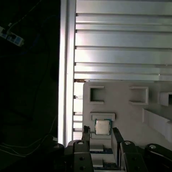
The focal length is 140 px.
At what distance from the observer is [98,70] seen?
34.2cm

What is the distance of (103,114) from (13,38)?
1.215m

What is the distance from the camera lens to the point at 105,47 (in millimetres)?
342

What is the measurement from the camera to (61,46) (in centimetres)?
34.9

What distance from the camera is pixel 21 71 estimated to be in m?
1.233

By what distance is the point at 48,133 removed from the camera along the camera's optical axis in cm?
120.9

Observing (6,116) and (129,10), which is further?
(6,116)

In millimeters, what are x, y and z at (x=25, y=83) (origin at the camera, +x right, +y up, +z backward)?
(-512, 19, -1230)

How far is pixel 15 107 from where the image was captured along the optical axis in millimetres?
1236

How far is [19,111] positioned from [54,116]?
29.8 cm

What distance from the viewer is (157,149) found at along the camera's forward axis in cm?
9.8

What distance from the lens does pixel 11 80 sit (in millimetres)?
1240

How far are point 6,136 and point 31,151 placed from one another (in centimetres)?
25.7

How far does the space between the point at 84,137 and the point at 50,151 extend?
0.121 feet

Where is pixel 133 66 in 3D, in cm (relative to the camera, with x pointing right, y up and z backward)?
(11.4, 4.7, -33.5)

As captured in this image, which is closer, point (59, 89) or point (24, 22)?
point (59, 89)

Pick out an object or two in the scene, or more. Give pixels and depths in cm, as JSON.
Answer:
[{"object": "cpu", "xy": [103, 127], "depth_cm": 31.9}, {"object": "grey fixture", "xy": [124, 111], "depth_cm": 32.9}, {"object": "ribbed table", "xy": [124, 40], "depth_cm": 33.7}]
